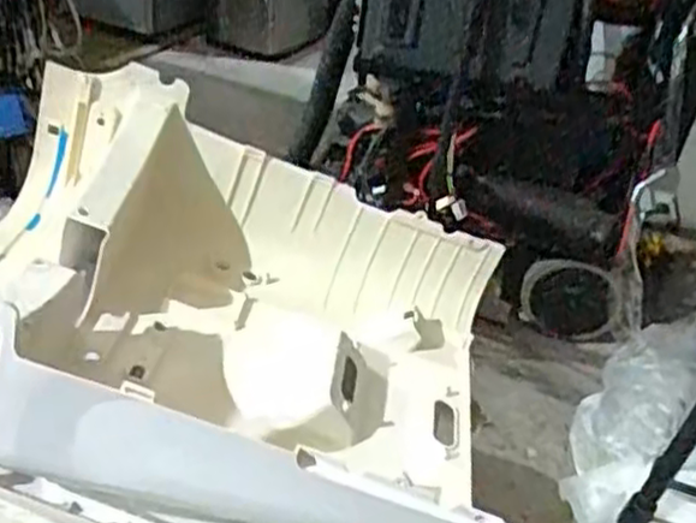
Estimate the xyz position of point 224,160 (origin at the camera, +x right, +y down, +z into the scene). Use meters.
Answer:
(-0.137, -0.111, 0.926)

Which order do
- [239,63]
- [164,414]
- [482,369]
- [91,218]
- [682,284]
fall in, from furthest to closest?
[239,63], [682,284], [482,369], [91,218], [164,414]

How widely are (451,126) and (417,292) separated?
322 millimetres

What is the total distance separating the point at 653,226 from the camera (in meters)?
1.282

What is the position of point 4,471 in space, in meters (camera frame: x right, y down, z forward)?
(-0.283, 0.173, 0.658)

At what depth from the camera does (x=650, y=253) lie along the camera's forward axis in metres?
1.274

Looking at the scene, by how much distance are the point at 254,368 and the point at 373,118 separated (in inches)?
20.75

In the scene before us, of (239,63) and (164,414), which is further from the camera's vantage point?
(239,63)

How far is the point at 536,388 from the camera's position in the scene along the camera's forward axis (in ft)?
4.200

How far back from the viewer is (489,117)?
1184mm

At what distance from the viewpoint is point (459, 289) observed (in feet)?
3.161

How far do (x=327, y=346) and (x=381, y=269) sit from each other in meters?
0.157

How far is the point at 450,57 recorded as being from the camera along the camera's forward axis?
115.6 centimetres

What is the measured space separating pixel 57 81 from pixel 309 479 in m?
0.553

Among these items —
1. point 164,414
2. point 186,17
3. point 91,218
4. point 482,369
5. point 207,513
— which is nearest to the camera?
point 164,414

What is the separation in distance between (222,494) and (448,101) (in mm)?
717

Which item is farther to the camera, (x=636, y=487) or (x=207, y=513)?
(x=636, y=487)

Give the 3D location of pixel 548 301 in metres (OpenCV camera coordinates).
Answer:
(0.293, 0.060, 1.279)

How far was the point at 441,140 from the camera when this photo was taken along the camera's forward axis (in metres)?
1.214

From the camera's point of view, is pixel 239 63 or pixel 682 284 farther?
pixel 239 63

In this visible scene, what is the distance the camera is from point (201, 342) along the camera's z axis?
842 millimetres

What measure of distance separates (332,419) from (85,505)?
23.1 cm

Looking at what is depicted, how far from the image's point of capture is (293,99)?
1.687 meters
